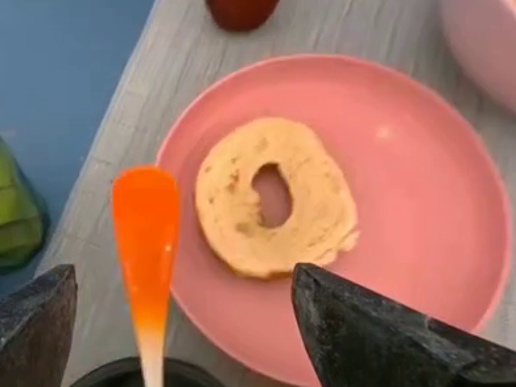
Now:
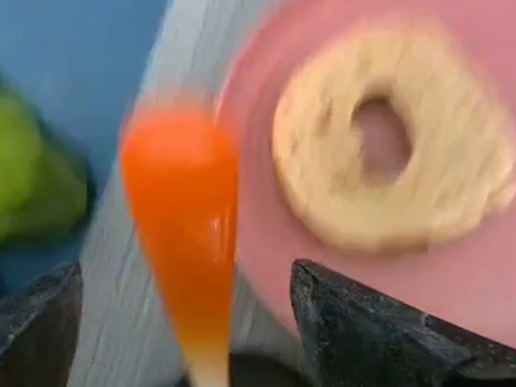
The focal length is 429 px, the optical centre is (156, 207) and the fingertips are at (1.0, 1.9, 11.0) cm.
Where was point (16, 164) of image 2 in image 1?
[2, 191]
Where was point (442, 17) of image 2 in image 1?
[313, 116]
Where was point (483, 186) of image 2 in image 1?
[337, 234]
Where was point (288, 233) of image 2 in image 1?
[205, 266]
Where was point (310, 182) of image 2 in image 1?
[222, 228]
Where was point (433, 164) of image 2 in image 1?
[306, 217]
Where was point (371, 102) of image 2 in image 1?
[266, 169]
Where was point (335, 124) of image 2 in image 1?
[241, 185]
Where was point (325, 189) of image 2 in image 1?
[232, 233]
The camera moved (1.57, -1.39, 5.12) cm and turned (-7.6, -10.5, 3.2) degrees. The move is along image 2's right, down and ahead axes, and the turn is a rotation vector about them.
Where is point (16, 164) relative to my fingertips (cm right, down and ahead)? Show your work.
Same point in image 1: (2, 191)
Lens distortion: small
Without the rotation = (2, 191) rotated by (7.6, 10.5, -3.2) degrees = (83, 142)
Parallax in x = 83 - 16 = 67 px
Pixels from centre = 83 - 156 = -73 px
Depth = (focal length * move right - pixels from centre * move ahead) / parallax = (429 * 1.57 - (-73) * 5.12) / 67 = (673.53 - (-373.76)) / 67 = 1047.29 / 67 = 15.6 cm
Right of the camera = (x - centre x) * depth / focal length = (16 - 156) * 15.6 / 429 = -5.1 cm
Down from the camera = (y - centre y) * depth / focal length = (164 - 207) * 15.6 / 429 = -1.6 cm
From the fingertips = (right, down, depth) - fingertips = (-5.1, -1.6, 15.6) - (1.0, 1.9, 11.0) = (-6.1, -3.5, 4.6) cm
If I closed now, would that point be between the fingertips? no
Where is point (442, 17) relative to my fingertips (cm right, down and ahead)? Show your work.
Same point in image 1: (313, 116)
Lens distortion: small, but there's too little parallax to triangulate reliably
Depth ~ 19.5 cm
Right of the camera ~ 13.2 cm
Down from the camera ~ -8.8 cm
From the fingertips = (right, down, depth) - fingertips = (13.2, -8.8, 19.5) - (1.0, 1.9, 11.0) = (12.2, -10.7, 8.5) cm
If I closed now, would that point be between the fingertips? no
